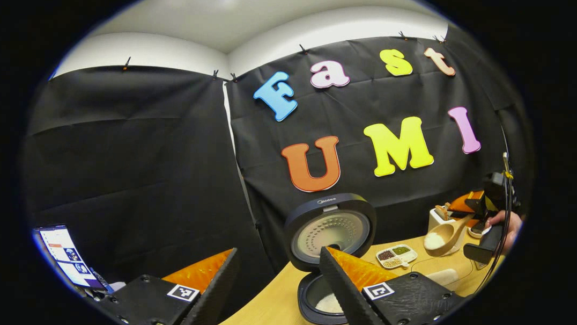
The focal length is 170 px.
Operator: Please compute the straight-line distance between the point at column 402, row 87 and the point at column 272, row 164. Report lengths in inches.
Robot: 34.5 inches
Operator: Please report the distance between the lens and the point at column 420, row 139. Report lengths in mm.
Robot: 635 millimetres
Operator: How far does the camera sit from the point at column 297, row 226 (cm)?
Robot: 31.0 centimetres
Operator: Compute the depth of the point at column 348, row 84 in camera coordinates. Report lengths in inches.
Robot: 32.1 inches
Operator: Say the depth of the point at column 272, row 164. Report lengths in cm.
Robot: 93.8 centimetres
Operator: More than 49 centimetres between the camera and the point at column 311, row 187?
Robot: yep
